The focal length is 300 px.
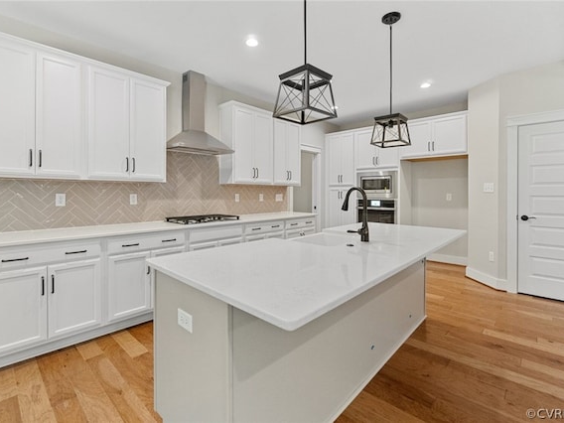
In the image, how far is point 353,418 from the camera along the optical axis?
5.72ft

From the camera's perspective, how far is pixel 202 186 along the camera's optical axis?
402cm

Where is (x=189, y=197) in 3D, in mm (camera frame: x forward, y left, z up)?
(3880, 1220, 187)

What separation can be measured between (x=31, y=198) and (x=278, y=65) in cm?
290

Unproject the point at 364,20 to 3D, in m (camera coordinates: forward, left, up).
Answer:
(2.67, -0.73, 1.69)

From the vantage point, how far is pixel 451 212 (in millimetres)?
5262

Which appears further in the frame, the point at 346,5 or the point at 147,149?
the point at 147,149

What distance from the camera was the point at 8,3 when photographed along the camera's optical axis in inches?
92.5

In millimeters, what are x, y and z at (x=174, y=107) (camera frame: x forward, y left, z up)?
(3687, 1346, 1290)

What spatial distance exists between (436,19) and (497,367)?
288 centimetres

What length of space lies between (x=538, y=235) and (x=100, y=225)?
5.08 m

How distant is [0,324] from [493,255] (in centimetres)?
527

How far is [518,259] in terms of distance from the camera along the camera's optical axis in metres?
3.90

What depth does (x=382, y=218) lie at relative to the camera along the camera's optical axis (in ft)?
17.9

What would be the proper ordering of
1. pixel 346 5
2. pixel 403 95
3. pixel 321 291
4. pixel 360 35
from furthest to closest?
pixel 403 95 > pixel 360 35 > pixel 346 5 > pixel 321 291

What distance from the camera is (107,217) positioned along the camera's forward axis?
10.3ft

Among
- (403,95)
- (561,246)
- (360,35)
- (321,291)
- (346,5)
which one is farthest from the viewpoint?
(403,95)

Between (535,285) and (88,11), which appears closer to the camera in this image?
(88,11)

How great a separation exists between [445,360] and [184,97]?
12.7 ft

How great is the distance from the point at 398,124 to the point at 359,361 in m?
1.80

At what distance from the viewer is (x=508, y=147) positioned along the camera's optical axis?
12.8 feet

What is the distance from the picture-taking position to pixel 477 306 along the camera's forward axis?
3.45 meters

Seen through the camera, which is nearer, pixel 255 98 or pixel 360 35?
pixel 360 35
